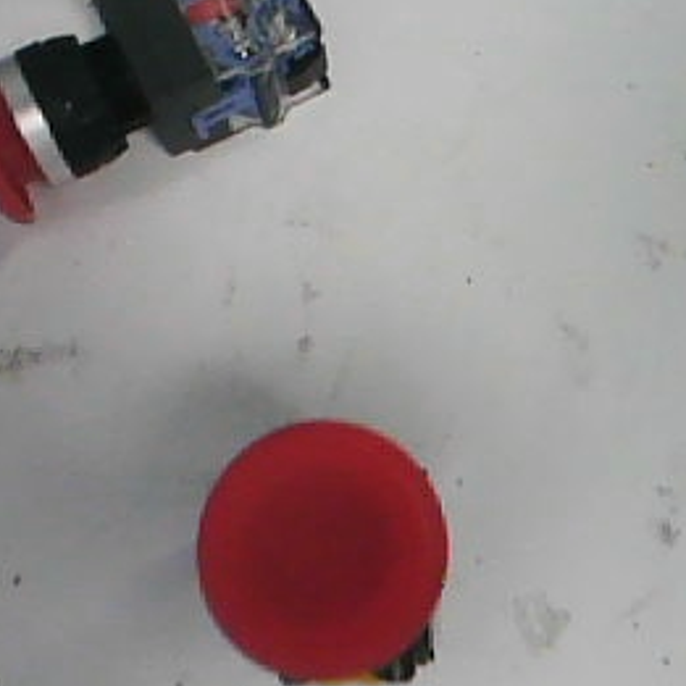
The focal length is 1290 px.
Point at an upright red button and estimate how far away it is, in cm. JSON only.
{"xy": [324, 553], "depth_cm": 19.2}
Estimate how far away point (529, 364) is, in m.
0.296
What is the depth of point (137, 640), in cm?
28.7
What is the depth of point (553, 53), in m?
0.310
